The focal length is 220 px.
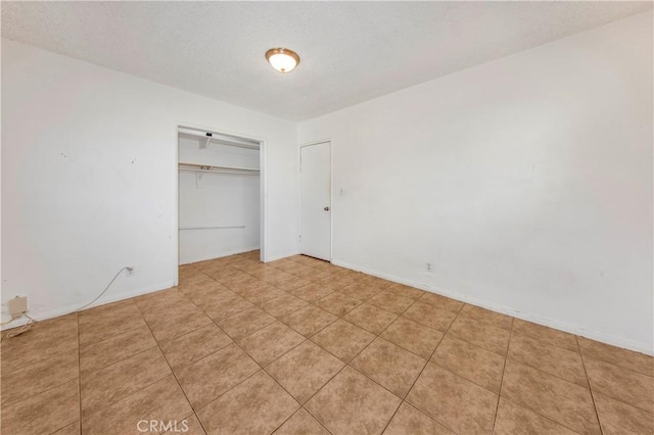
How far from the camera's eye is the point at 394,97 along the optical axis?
3.18 m

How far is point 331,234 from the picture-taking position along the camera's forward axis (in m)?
4.14

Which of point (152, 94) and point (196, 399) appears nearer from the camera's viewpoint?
point (196, 399)

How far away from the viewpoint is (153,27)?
76.9 inches

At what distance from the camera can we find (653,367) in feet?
5.60

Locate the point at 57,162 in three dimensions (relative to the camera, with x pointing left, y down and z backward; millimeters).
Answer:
(2831, -575, -2344)

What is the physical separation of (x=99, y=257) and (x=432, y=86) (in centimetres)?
455

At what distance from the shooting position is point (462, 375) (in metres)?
1.63

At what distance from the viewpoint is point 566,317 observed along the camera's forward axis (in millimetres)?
2129

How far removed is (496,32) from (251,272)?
4.16m

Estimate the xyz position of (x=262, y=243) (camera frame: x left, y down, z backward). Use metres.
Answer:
(1.23, 0.49, -4.21)

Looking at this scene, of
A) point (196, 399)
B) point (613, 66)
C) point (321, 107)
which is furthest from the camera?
point (321, 107)

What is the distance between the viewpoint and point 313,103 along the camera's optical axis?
3576 millimetres

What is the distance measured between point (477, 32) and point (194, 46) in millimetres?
2663

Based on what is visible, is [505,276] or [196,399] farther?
[505,276]

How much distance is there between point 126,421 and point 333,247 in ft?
10.4

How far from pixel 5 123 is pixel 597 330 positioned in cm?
579

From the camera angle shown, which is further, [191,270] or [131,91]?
[191,270]

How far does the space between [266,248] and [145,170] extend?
2147 mm

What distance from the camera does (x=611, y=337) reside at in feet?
6.43

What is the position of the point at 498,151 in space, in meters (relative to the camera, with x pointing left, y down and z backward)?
(-1.85, -0.71, -2.41)

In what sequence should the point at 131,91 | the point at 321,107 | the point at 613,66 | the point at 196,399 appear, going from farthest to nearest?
1. the point at 321,107
2. the point at 131,91
3. the point at 613,66
4. the point at 196,399

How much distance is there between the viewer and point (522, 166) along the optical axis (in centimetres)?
228
